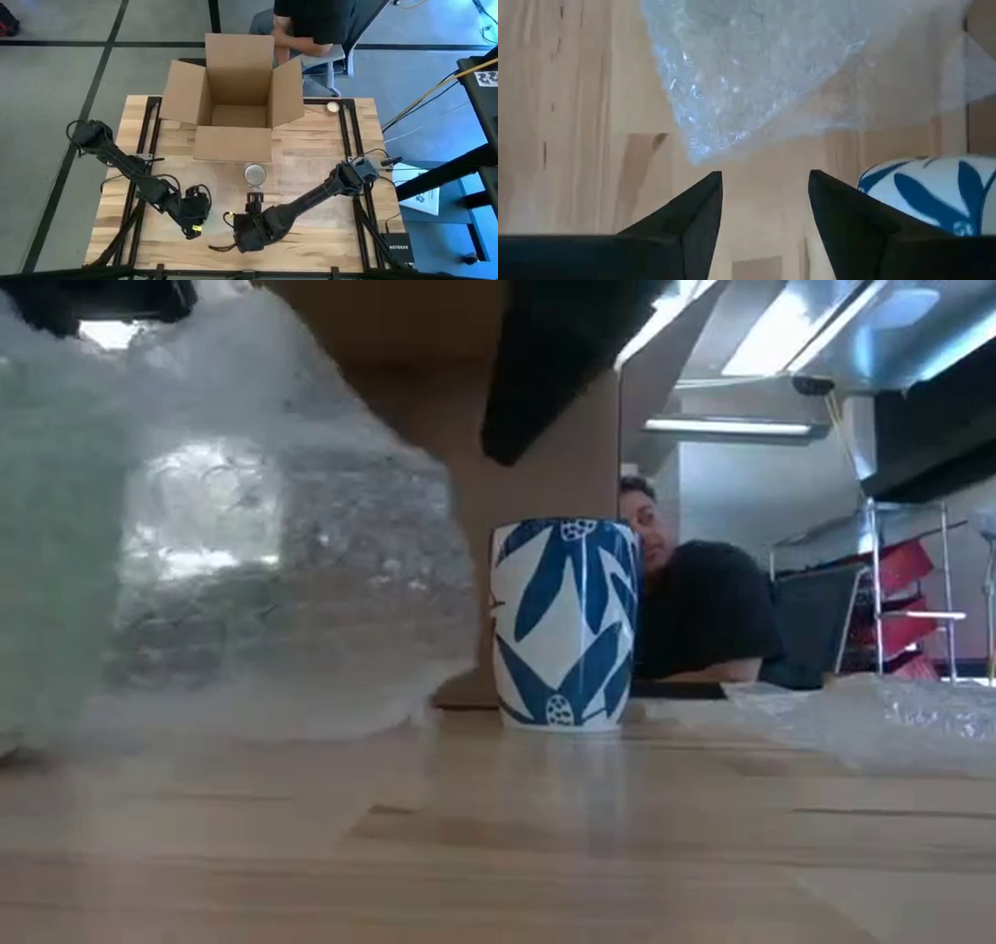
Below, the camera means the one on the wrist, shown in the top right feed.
How close are the fingertips to the mug at (x=934, y=190), distance-wise (m)? Roughly is fine. Number only. 0.12
